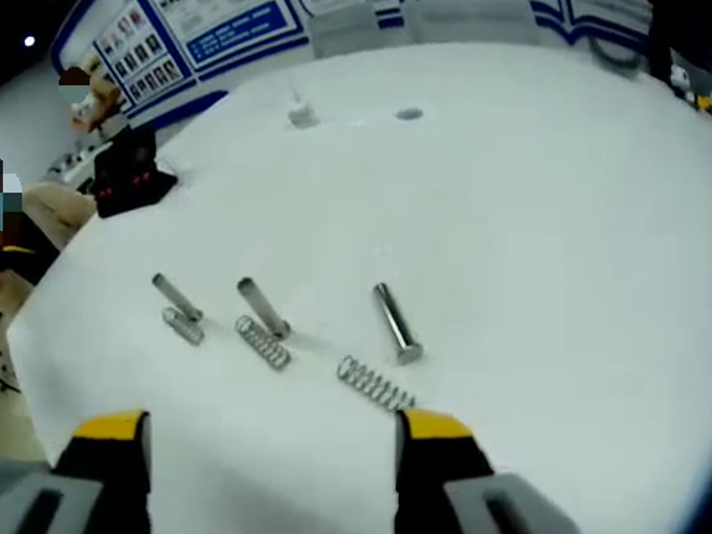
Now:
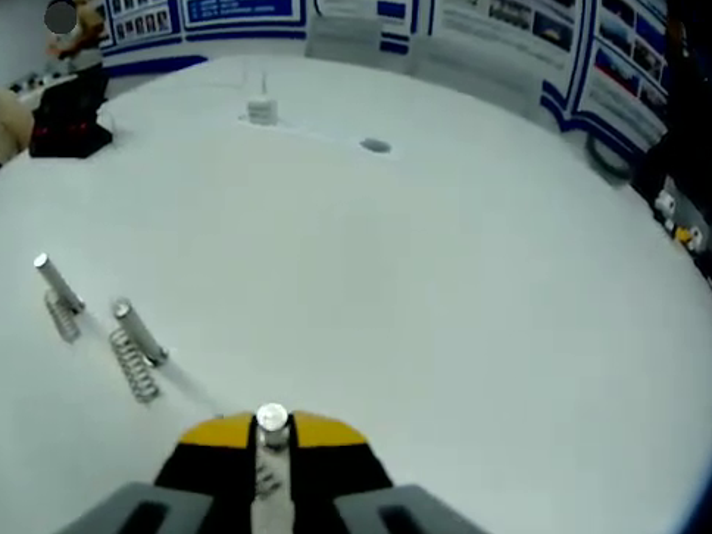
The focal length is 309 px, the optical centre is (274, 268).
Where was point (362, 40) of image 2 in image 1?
[361, 25]
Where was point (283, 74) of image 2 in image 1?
[305, 80]
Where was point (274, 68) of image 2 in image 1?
[295, 77]
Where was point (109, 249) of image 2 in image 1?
[211, 262]
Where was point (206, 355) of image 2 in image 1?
[325, 315]
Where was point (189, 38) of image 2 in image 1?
[202, 78]
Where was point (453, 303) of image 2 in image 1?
[517, 218]
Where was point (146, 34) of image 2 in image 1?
[160, 87]
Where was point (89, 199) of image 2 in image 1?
[176, 231]
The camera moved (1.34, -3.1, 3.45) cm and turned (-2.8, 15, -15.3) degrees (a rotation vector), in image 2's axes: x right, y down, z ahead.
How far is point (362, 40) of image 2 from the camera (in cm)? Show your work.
Match in image 1: (361, 25)
Lens distortion: too large to triangulate
Depth ≈ 138.4 cm
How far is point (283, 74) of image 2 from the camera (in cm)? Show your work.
Match in image 1: (305, 80)
Lens distortion: too large to triangulate
Depth ≈ 66.5 cm
